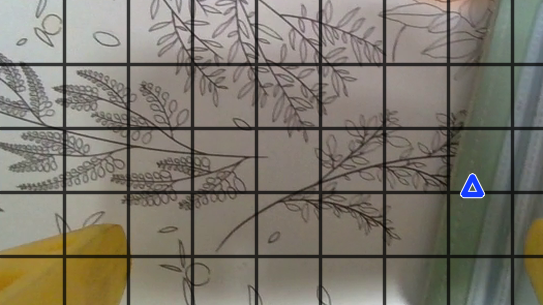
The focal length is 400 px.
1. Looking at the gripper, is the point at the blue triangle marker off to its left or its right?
Right.
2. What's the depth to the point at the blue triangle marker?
Roughly 4.4 in.
